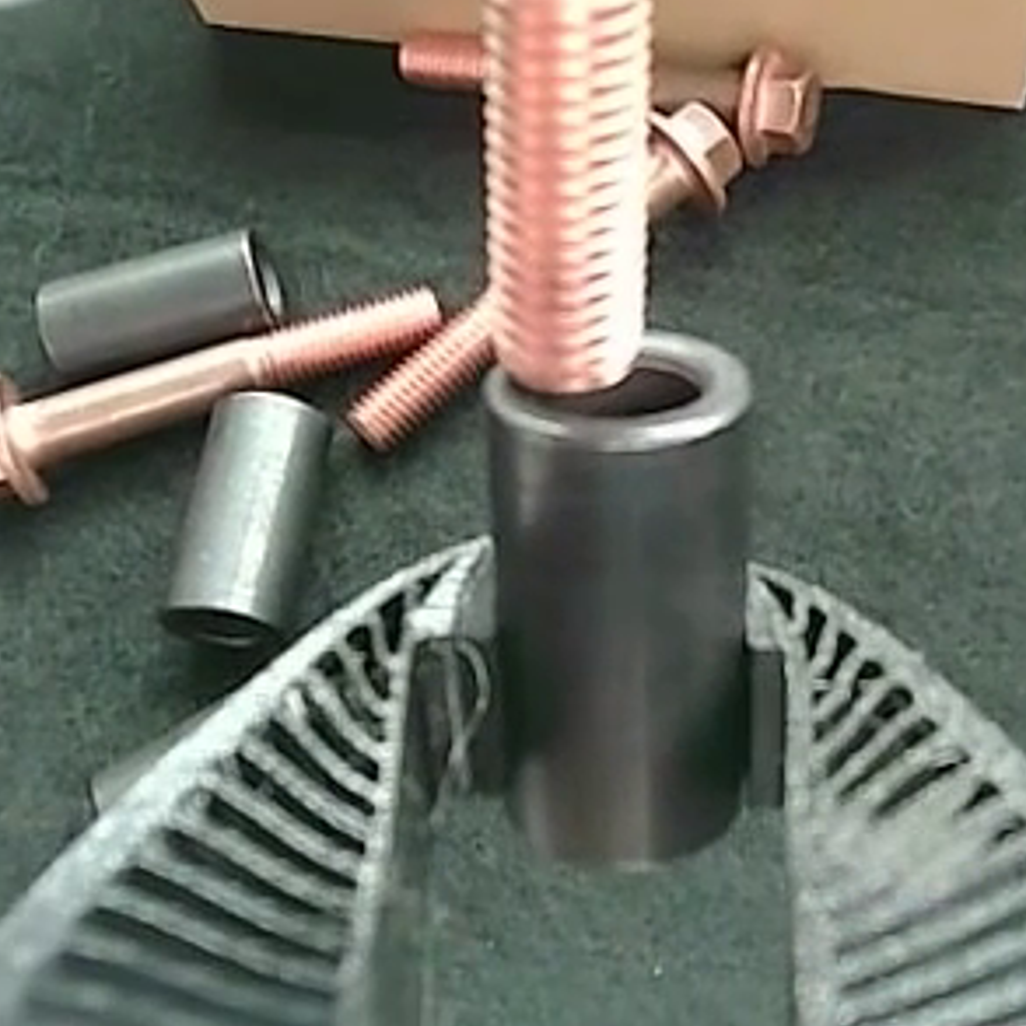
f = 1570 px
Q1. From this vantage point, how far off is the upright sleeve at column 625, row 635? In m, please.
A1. 0.114 m

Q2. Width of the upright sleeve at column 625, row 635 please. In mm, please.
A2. 19 mm

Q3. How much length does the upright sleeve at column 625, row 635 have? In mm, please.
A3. 37 mm

